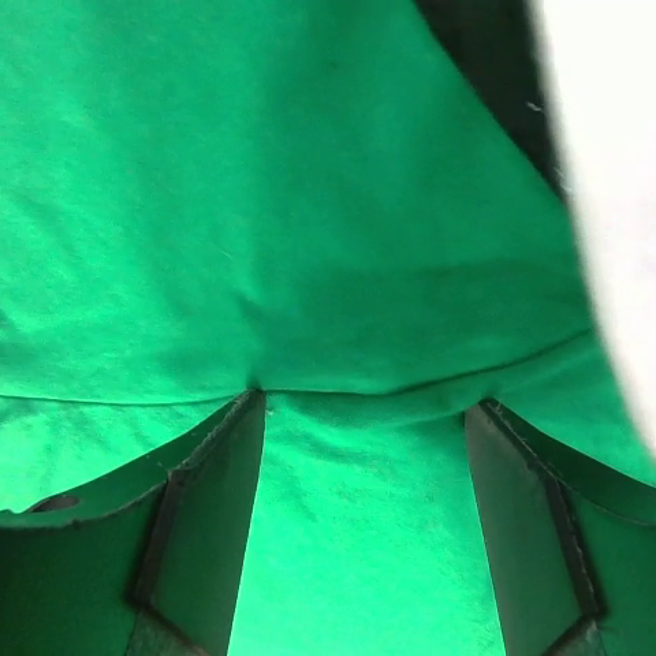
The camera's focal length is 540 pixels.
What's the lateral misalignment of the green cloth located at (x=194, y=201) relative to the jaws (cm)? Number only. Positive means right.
-4.0
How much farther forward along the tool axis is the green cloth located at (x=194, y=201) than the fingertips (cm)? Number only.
2.6
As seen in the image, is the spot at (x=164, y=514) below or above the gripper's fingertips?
below
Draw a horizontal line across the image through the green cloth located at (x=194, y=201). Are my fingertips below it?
yes
